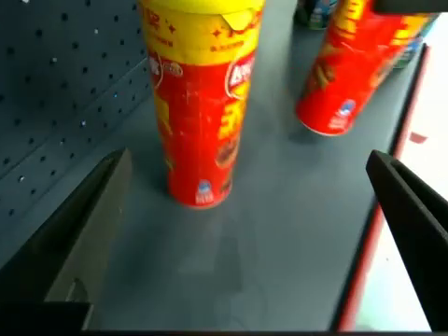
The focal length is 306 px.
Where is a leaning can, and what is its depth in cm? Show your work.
Position in the image: (355, 70)
Edge pixels: (325, 37), (382, 80)
Span in pixels = √((382 - 325)² + (80 - 37)²) = 71 px
True span ≈ 6.5 cm
Depth = focal length × true span / span in pixels = 306 × 6.5 / 71 = 28.0 cm
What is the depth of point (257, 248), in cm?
27.5
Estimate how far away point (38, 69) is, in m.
0.235
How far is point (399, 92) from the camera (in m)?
0.401
